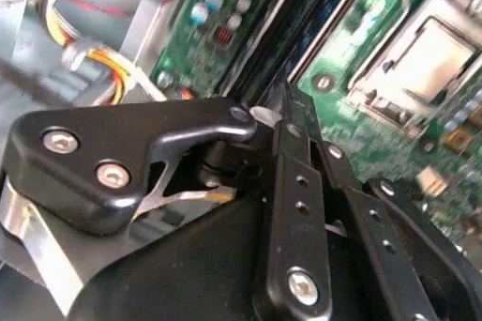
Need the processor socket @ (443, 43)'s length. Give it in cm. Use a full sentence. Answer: The longest visible dimension of the processor socket @ (443, 43) is 6.7 centimeters.
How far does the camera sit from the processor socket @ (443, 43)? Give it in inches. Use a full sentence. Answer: The camera sees the processor socket @ (443, 43) at a depth of 7.1 inches.
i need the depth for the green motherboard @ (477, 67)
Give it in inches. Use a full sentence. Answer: The green motherboard @ (477, 67) is at a depth of 7.4 inches.
